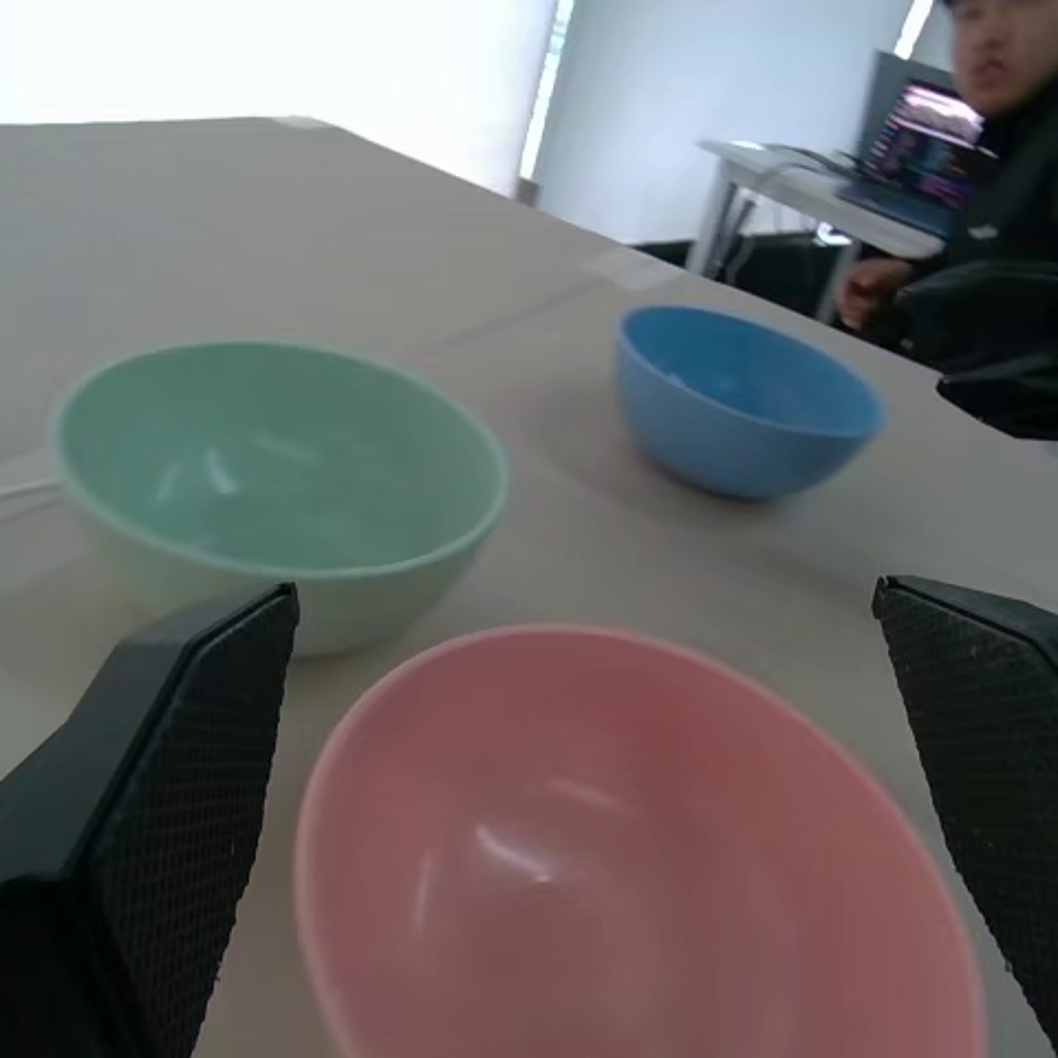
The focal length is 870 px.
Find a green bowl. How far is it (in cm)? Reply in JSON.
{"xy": [278, 474], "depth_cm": 31.8}
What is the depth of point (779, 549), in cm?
39.2
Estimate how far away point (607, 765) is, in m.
0.233
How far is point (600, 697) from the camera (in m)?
0.227
